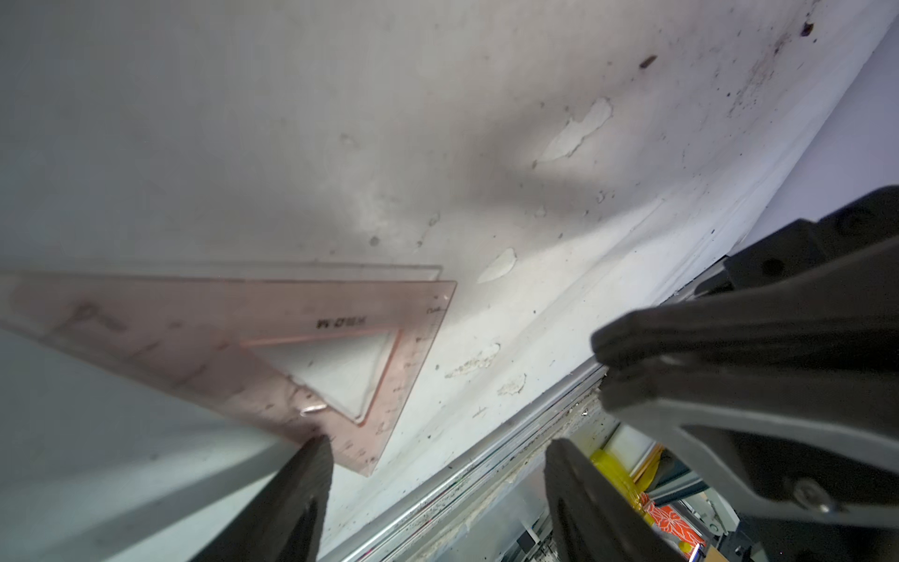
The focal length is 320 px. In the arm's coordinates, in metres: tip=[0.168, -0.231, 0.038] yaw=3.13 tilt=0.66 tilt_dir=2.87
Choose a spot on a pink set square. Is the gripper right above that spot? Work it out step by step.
Pink set square: pixel (203, 321)
Going straight down, the gripper lands at: (399, 392)
Error right in the picture ≈ -0.039 m
Error up in the picture ≈ 0.056 m
Picture right, in the arm's axes = (cos(yaw), sin(yaw)) = (cos(3.13), sin(3.13)) = (-1.000, 0.012)
Picture up, in the arm's axes = (-sin(yaw), cos(yaw)) = (-0.012, -1.000)
Move = error right * picture right + error up * picture up = -0.039 * (-1.000, 0.012) + 0.056 * (-0.012, -1.000) = (0.038, -0.056) m
Goal = tip + move = (0.168, -0.231) + (0.038, -0.056) = (0.206, -0.287) m
Length of the move = sqrt(0.038^2 + (-0.056)^2) = 0.068 m
Lined up (within 0.02 m)? 0.068 >= 0.02, so no
